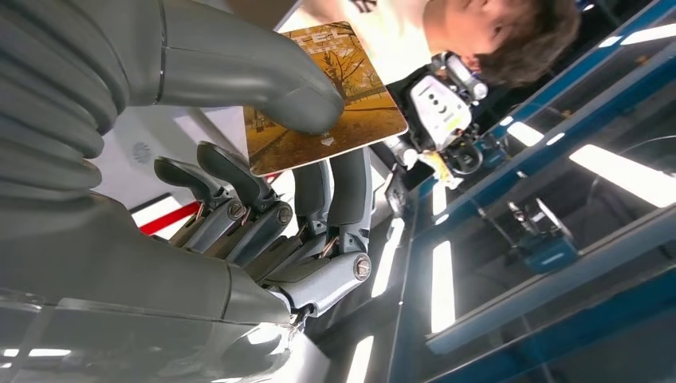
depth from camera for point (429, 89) It's 2.32 metres away.
